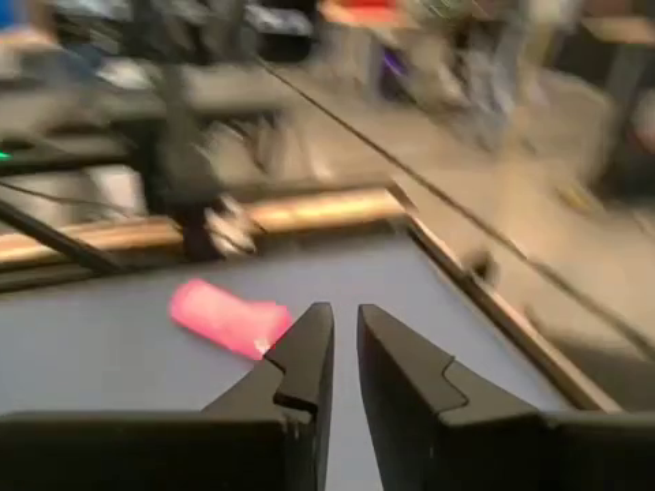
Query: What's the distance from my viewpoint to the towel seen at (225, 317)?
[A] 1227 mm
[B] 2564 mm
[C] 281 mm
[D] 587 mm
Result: D
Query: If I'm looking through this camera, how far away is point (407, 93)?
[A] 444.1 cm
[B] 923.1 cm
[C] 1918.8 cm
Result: A
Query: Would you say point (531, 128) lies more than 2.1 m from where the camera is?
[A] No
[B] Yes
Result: B
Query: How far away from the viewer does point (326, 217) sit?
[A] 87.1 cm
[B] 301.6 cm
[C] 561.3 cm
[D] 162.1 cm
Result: A
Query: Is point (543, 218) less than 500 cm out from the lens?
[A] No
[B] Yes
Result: B
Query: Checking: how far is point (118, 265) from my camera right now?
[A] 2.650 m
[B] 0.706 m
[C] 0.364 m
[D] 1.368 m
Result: B
